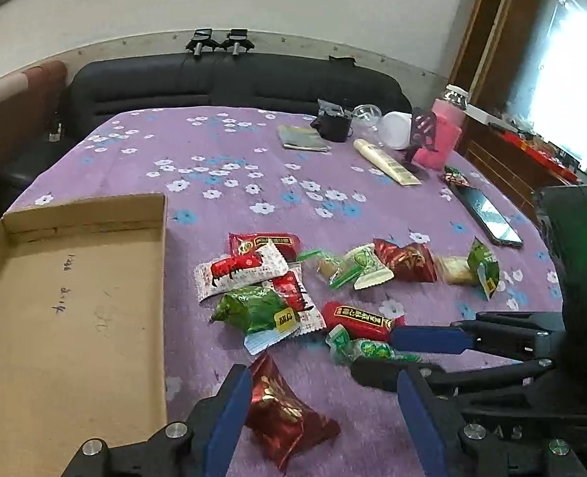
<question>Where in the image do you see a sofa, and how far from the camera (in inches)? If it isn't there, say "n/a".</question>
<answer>[230, 83], 50.4 in</answer>
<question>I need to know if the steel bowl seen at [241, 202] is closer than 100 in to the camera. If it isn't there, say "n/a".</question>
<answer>n/a</answer>
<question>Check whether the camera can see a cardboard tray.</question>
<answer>Yes</answer>
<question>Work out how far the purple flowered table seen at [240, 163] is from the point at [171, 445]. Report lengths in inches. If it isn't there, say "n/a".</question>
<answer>approx 15.6 in</answer>
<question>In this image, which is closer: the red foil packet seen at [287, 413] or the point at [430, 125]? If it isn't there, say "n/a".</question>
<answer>The red foil packet seen at [287, 413], by the look of it.</answer>
